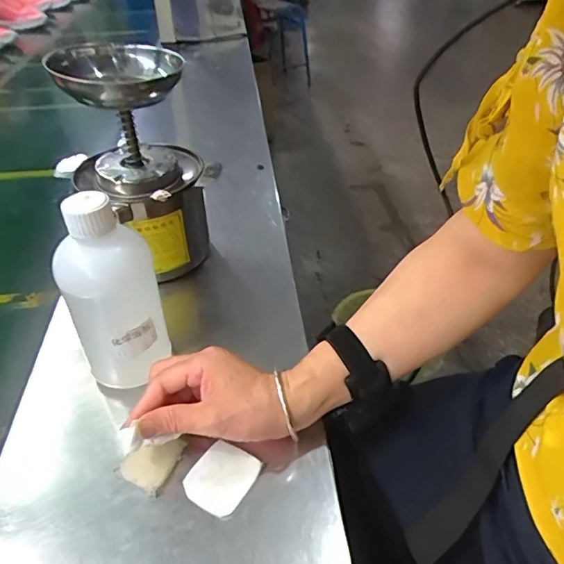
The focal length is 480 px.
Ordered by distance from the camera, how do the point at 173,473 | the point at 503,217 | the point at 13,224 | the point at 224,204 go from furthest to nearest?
1. the point at 224,204
2. the point at 13,224
3. the point at 173,473
4. the point at 503,217

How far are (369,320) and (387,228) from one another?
1652 millimetres

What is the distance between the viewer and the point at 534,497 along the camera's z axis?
302 millimetres

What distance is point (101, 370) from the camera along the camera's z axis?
0.416 metres

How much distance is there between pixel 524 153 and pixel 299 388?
8.68 inches

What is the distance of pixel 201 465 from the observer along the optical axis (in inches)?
14.84

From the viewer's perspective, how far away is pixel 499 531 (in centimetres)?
34.5

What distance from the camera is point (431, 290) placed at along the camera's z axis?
14.72 inches

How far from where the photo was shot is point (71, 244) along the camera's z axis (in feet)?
1.199

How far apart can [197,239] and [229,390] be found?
9.78 inches

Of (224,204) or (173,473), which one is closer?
(173,473)

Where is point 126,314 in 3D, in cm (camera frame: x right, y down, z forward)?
(-12.5, 2.6, 38.6)

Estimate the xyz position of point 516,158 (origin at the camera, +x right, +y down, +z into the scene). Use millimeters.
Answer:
(144, -76, 297)

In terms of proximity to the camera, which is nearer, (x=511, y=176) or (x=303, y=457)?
(x=511, y=176)

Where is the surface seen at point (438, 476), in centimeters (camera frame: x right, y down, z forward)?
(13.2, 16.5, 40.8)

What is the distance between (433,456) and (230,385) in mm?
192

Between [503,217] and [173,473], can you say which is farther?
[173,473]

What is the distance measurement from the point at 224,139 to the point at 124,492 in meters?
1.069

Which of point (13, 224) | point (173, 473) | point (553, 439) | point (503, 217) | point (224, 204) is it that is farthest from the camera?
point (224, 204)

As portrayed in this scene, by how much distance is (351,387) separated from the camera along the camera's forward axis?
37.8 centimetres

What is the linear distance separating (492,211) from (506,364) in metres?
0.184

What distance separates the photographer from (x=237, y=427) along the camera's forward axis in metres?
0.351

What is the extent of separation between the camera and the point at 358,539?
0.382 meters
